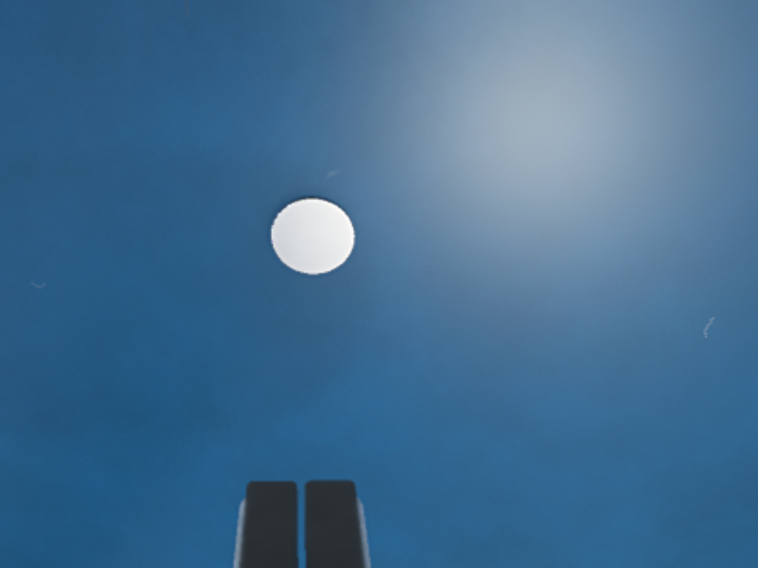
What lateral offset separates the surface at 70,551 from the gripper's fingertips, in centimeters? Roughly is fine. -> Close to 9 centimeters left.
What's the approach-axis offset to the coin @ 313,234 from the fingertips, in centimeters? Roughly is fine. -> Something like 12 centimeters.
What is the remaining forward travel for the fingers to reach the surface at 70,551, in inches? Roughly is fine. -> It's 6 inches.
